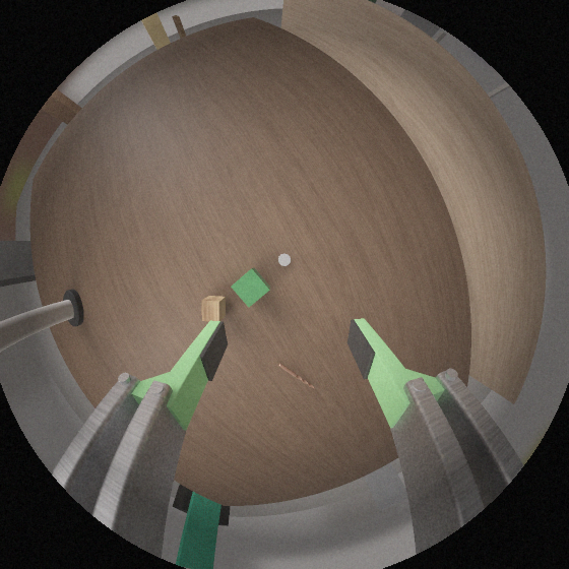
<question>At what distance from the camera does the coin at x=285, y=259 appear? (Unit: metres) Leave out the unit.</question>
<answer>0.267</answer>
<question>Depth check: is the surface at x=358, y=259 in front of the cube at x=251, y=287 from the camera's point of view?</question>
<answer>no</answer>
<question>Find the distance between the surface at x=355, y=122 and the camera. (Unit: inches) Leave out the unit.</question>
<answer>9.6</answer>
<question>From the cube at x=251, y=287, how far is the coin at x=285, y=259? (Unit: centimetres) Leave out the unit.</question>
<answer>6.6</answer>
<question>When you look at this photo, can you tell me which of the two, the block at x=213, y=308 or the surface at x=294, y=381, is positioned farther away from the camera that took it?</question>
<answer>surface at x=294, y=381</answer>
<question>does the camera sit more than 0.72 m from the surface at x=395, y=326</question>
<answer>no</answer>
